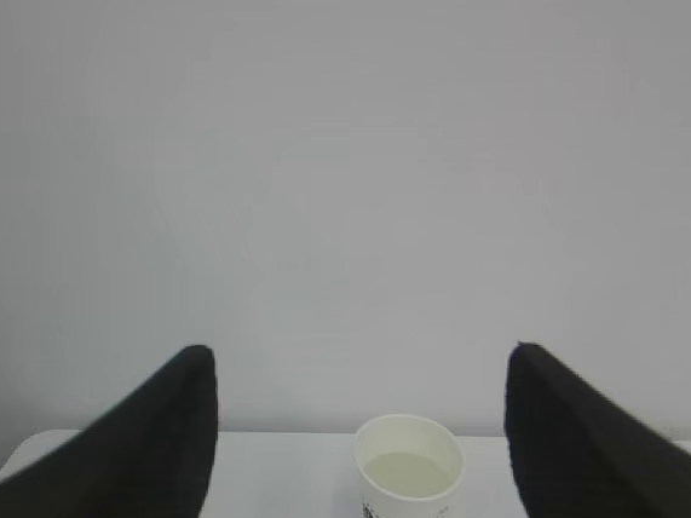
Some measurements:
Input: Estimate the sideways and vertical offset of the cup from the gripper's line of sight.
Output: Correction is 4.6 centimetres right and 27.6 centimetres down.
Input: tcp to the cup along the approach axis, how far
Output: 28.7 centimetres more.
